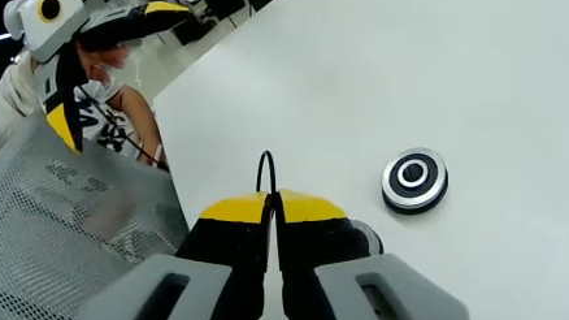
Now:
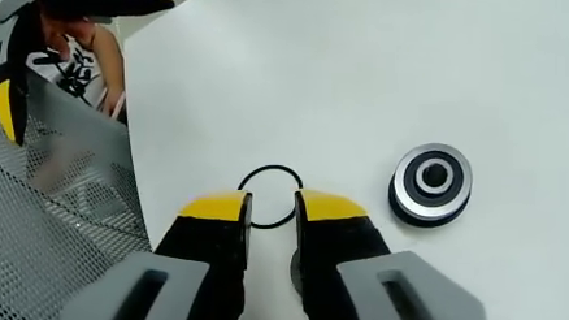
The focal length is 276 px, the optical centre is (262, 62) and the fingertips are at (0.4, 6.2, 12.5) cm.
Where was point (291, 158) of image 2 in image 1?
[303, 173]
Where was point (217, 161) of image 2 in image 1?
[248, 187]
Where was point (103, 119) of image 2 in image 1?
[144, 168]
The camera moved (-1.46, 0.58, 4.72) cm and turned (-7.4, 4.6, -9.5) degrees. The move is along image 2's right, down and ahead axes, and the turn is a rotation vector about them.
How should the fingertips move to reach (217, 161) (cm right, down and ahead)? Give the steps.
Match in image 1: (248, 187)
Lens distortion: too large to triangulate
Depth by eye ~ 18.9 cm
Right of the camera ~ -3.3 cm
Down from the camera ~ 7.2 cm
Offset = (right, down, depth) - fingertips = (-3.3, 7.2, 18.9) - (0.4, 6.2, 12.5) = (-3.7, 1.0, 6.4) cm
Would the fingertips close on that exact spot? no
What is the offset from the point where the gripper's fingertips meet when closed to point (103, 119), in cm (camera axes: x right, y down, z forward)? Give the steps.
Match in image 1: (144, 168)
Lens distortion: too large to triangulate
Depth by eye ~ 25.9 cm
Right of the camera ~ -17.3 cm
Down from the camera ~ 6.1 cm
Offset = (right, down, depth) - fingertips = (-17.3, 6.1, 25.9) - (0.4, 6.2, 12.5) = (-17.7, -0.1, 13.4) cm
Would the fingertips close on that exact spot? no
